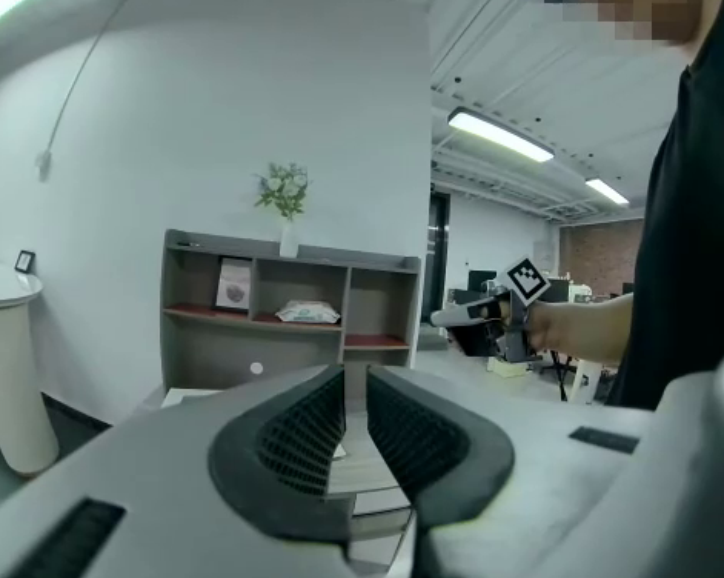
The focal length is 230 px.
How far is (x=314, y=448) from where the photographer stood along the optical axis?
0.10 metres

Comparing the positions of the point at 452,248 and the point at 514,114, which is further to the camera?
the point at 452,248

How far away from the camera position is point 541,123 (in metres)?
1.72

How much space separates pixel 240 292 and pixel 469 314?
2.429 feet

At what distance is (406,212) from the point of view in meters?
0.93

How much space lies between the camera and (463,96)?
1606 millimetres

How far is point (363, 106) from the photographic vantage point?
2.703ft

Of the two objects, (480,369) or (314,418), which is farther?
(480,369)

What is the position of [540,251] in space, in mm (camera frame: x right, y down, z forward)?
(3924, -714, 4367)

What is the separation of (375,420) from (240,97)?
1.15 metres

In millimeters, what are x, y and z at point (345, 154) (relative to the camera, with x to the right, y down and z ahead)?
(-67, -540, 835)

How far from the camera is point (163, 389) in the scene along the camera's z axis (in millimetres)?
661

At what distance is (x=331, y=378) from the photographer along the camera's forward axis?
10.3cm

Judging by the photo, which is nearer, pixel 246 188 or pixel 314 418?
pixel 314 418

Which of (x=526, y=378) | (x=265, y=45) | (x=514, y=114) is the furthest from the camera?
(x=526, y=378)

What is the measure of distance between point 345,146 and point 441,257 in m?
3.28

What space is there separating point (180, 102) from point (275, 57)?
47.1 cm

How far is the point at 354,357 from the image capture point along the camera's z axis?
0.92 meters

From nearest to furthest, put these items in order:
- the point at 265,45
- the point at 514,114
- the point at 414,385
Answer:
the point at 414,385 < the point at 265,45 < the point at 514,114

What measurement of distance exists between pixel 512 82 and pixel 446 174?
6.784 feet

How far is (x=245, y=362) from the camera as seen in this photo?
2.777 ft

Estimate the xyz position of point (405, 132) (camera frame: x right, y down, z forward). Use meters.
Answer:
(0.198, -0.690, 0.885)

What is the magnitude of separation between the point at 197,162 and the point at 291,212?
0.46 meters
